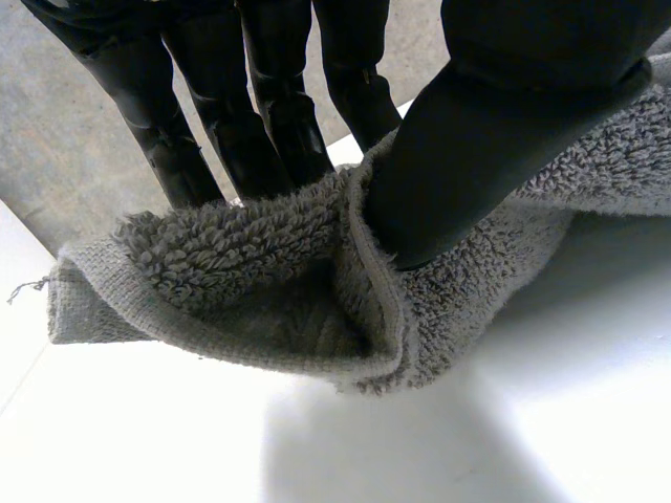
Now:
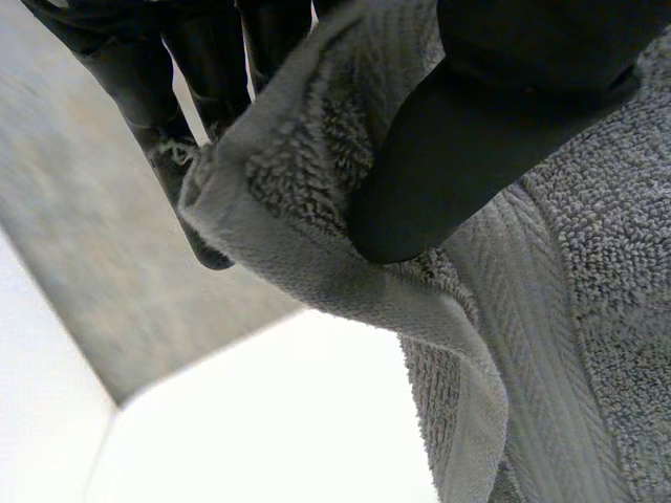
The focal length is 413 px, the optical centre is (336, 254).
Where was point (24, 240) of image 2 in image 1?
out of view
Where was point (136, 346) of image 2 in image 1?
[90, 229]
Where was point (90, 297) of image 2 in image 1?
[32, 180]
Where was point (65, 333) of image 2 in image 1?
[13, 216]
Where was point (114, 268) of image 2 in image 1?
[51, 149]
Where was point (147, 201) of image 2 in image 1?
[71, 74]
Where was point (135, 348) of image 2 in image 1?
[89, 231]
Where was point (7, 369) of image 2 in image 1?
out of view
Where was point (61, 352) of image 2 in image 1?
[7, 232]
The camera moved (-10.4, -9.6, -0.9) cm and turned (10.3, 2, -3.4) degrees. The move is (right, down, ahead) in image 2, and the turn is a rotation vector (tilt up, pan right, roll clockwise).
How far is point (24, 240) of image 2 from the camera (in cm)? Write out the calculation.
In image 1: out of view, so can't triangulate
Depth ≈ 58.9 cm
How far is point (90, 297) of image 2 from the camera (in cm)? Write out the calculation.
In image 1: (32, 180)
Lens distortion: small
Without the rotation = (32, 180) rotated by (-10.3, -2, 3.4) degrees = (18, 236)
Disparity in x = 18 - 90 = -72 px
Pixels from centre = 18 - 336 = -318 px
Depth = (focal length · move right - pixels from centre · move ahead) / disparity = (413 · (-10.4) - (-318) · (-0.9)) / (-72) = (-4295.2 - 286.2) / (-72) = -4581.4 / (-72) = 63.6 cm
